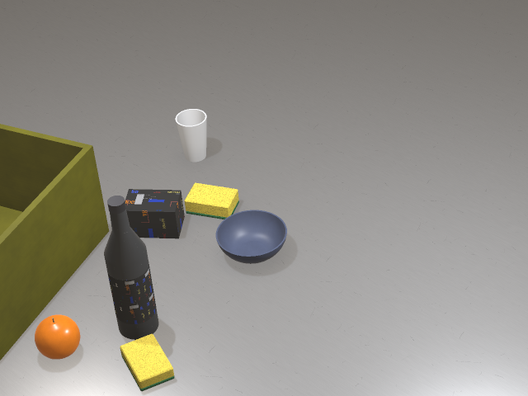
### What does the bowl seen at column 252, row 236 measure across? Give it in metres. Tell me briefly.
Roughly 0.14 m.

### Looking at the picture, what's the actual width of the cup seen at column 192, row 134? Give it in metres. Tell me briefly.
Something like 0.06 m.

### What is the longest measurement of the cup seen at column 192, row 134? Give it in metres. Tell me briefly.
It comes to about 0.11 m.

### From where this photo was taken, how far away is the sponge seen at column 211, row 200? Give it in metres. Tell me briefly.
Estimated at 2.39 m.

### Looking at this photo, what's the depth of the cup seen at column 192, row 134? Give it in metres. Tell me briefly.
2.50 m, roughly.

